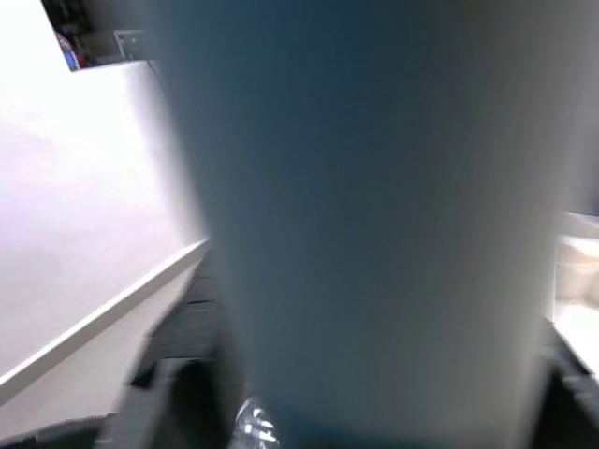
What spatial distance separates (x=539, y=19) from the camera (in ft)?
0.121

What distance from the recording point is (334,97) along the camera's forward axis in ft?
0.136

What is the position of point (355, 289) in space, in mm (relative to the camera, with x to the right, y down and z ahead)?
(7, 9, 50)

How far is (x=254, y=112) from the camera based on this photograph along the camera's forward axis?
0.044m

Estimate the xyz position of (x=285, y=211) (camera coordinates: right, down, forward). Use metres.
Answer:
(-0.002, -0.001, 0.049)

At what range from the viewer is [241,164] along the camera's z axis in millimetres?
48

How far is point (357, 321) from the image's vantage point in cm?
5.3

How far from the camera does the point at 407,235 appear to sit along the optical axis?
4.6 centimetres

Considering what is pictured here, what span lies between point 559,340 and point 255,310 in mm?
51

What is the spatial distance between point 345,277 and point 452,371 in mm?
23

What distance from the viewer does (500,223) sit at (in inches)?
1.82

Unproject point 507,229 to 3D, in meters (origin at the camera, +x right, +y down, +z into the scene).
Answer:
(0.026, 0.001, 0.047)

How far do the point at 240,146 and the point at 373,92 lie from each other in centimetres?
1.7

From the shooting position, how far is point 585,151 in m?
0.045

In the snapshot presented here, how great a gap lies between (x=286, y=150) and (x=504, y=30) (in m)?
0.026

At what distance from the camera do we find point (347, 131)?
0.140 feet
